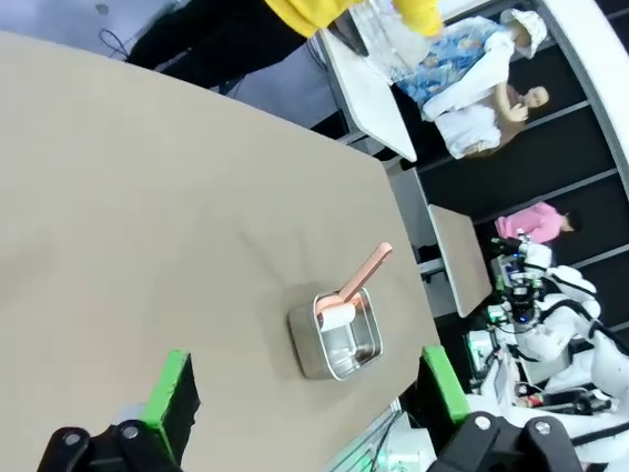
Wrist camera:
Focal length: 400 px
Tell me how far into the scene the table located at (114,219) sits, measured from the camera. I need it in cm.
Roughly 38.7 cm from the viewpoint.
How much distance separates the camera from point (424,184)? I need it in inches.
Roughly 148.3 in.
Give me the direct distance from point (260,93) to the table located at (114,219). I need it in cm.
About 211.4 cm, straight-line.
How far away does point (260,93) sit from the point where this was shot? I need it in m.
Looks like 2.323 m.
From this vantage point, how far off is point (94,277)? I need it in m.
It's roughly 0.347 m from the lens.
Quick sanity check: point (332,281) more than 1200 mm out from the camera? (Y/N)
N
